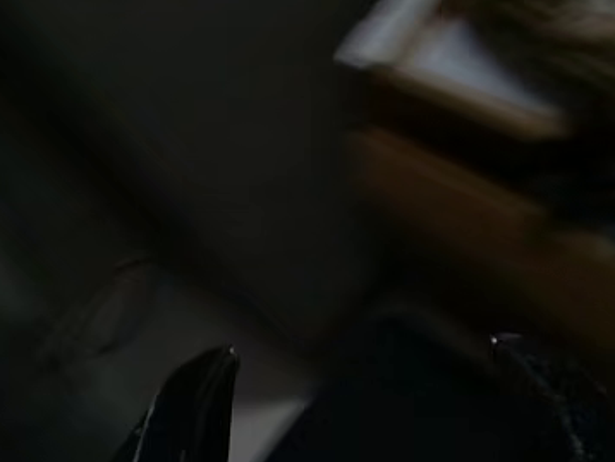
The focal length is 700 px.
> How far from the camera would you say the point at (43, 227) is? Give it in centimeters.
82.3 centimeters
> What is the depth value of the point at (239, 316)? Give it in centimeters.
85.3 centimeters
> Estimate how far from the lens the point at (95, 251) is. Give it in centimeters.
84.4 centimeters
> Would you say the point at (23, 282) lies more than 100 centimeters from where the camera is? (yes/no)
no
